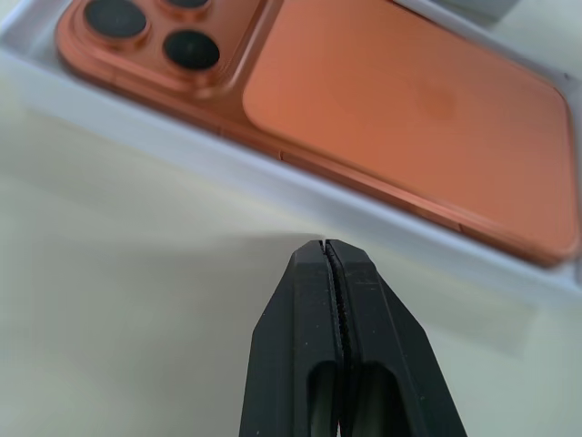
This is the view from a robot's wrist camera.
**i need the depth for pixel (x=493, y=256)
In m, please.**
Approx. 0.102 metres

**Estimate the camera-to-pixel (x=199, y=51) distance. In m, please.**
Approx. 0.092 metres

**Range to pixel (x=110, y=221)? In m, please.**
Approx. 0.095 metres

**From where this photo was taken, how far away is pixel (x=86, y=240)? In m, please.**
Approx. 0.092 metres

